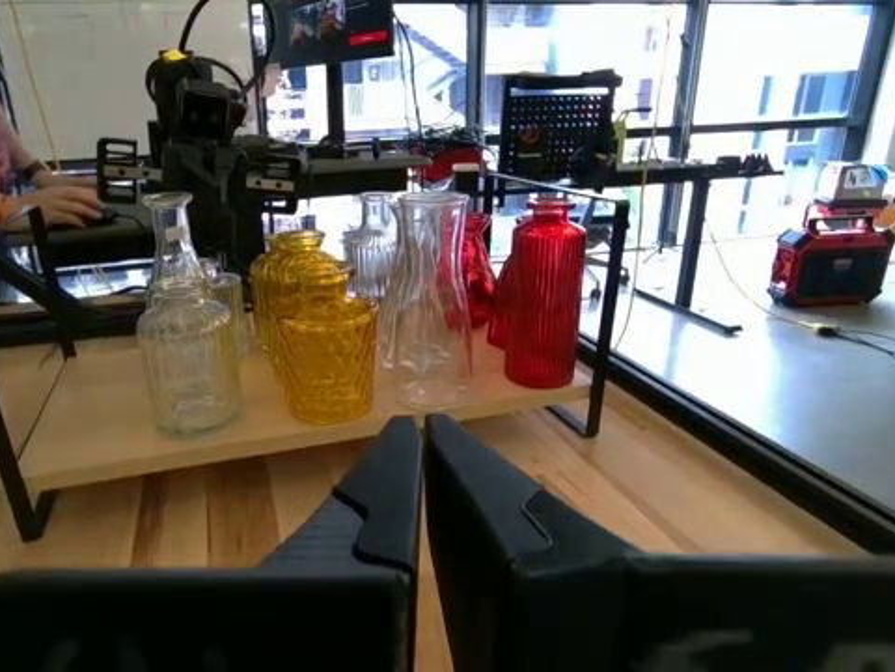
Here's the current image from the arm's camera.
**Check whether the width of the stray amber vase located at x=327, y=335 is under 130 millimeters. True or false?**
true

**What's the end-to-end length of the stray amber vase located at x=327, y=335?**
106 millimeters

